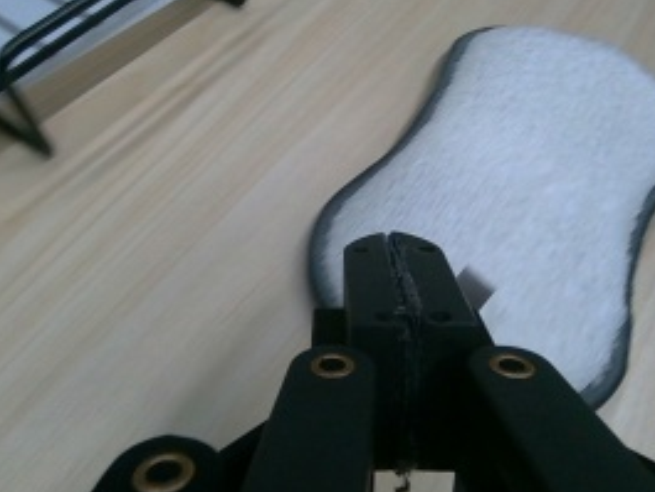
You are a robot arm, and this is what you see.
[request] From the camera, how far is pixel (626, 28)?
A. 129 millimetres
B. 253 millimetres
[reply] B
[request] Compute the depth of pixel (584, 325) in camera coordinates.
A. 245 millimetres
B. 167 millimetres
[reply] B
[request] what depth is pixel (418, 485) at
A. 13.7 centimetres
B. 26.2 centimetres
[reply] A
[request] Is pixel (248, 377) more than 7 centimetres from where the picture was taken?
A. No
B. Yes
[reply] B
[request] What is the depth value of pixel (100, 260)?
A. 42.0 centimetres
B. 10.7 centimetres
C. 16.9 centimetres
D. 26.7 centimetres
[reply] C
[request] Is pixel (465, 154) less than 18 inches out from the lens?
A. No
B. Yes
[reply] B
